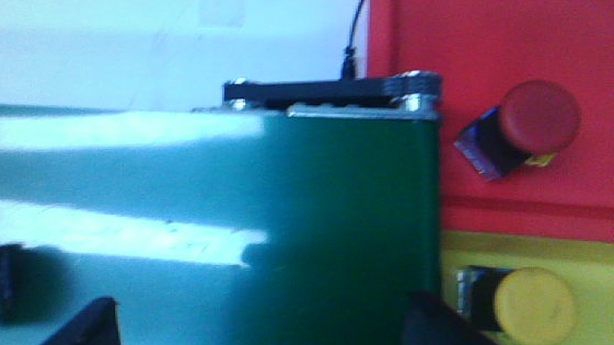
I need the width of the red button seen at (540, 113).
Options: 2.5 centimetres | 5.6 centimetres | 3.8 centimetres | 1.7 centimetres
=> 3.8 centimetres
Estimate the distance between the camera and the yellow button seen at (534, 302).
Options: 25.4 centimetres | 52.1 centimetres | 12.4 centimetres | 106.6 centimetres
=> 25.4 centimetres
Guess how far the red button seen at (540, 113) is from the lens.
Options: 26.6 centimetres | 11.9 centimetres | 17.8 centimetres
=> 26.6 centimetres
